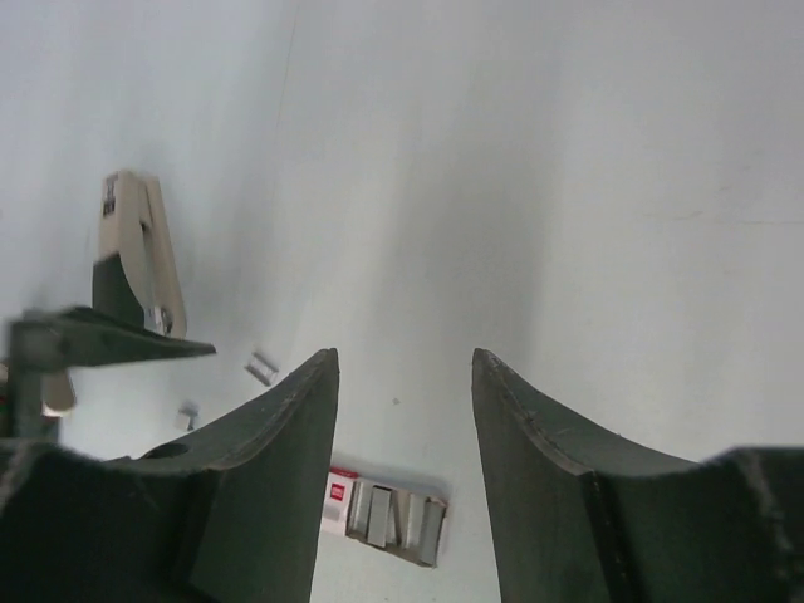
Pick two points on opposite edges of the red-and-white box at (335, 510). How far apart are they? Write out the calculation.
Actual span ≈ 4.0 cm
Edges: (331, 532), (344, 470)
Span in pixels = √((344 - 331)² + (532 - 470)²) = 63 px
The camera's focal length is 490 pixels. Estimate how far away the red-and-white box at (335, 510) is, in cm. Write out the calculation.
Depth = focal length · actual span / span in pixels = 490 · 4.0 / 63 = 31.1 cm
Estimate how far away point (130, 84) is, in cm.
44.9
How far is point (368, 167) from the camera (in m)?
0.351
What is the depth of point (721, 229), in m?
0.271
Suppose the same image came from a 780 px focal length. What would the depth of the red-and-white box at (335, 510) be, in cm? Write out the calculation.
Depth = focal length · actual span / span in pixels = 780 · 4.0 / 63 = 49.5 cm
